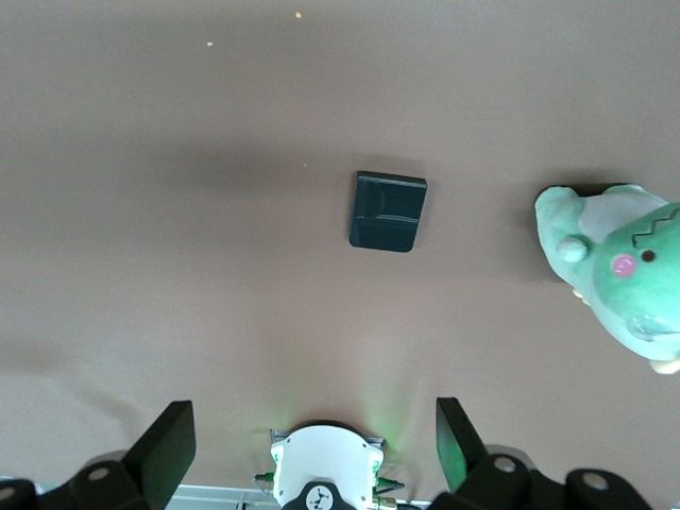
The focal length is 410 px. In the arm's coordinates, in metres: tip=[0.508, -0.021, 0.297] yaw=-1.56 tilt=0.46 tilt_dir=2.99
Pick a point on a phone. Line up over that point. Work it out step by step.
Phone: pixel (389, 211)
Spot straight below the gripper: (352, 157)
Error right in the picture ≈ 0.039 m
Error up in the picture ≈ -0.055 m
Picture right, in the arm's axes = (cos(yaw), sin(yaw)) = (cos(-1.56), sin(-1.56)) = (0.011, -1.000)
Picture up, in the arm's axes = (-sin(yaw), cos(yaw)) = (1.000, 0.011)
Move = error right × picture right + error up × picture up = 0.039 × (0.011, -1.000) + (-0.055) × (1.000, 0.011) = (-0.055, -0.040) m
Goal = tip + move = (0.508, -0.021) + (-0.055, -0.040) = (0.453, -0.061) m
Length of the move = √((-0.055)² + (-0.040)²) = 0.068 m
Lined up before moving (within 0.02 m)? 0.068 ≥ 0.02, so no
